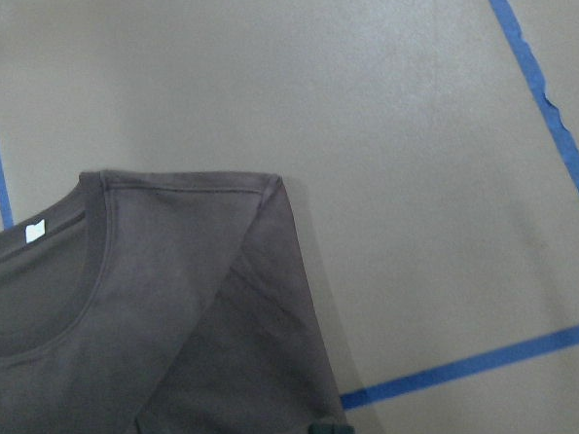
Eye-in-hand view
Give the depth of the spot at 362,208 relative to the camera. I need it in inches. Digits only.
11.6

Need to know the nearer one: the spot at 255,220 or the spot at 7,279.
spot at 255,220

Report the point-to-point distance between the spot at 255,220 and the spot at 24,274. I need it in inches. Digits only.
7.8

